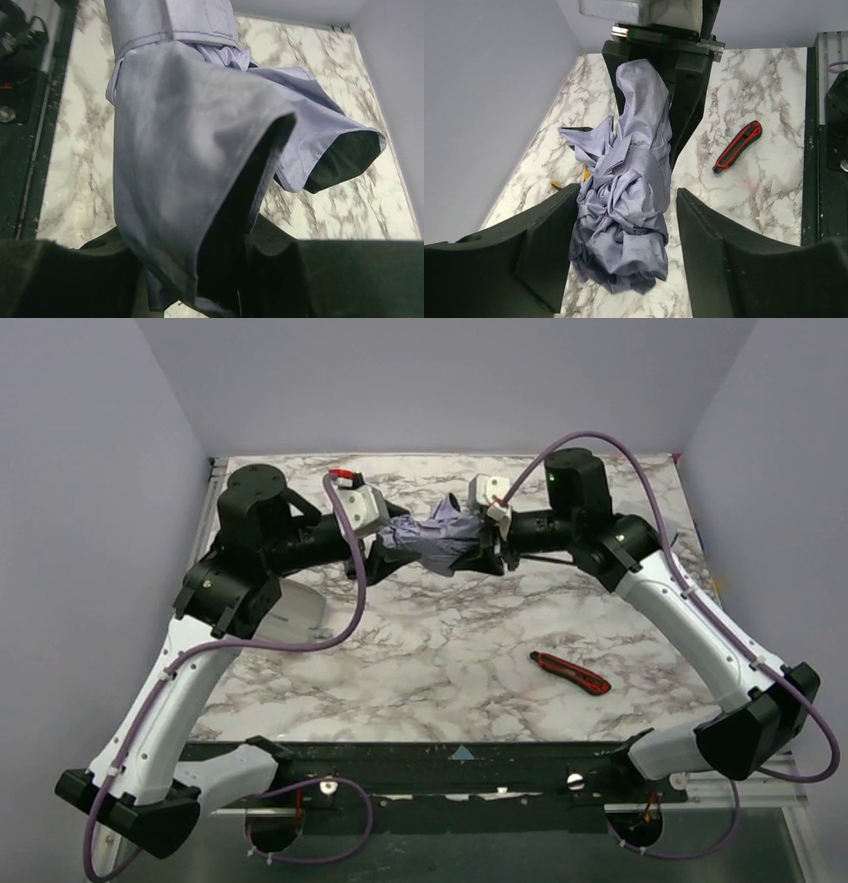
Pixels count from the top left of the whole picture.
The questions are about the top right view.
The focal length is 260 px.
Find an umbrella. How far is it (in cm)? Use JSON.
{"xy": [623, 206], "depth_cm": 12.6}
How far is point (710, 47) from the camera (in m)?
0.168
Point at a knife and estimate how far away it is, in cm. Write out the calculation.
Location: (736, 146)
Edges: (713, 170), (760, 123)
Apparent size = sqrt((760 - 713)^2 + (170 - 123)^2) = 66 px
Actual size: about 15.3 cm
Depth = focal length * actual size / apparent size = 260 * 15.3 / 66 = 60.3 cm
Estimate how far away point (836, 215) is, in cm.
46.1
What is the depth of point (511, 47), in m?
0.693
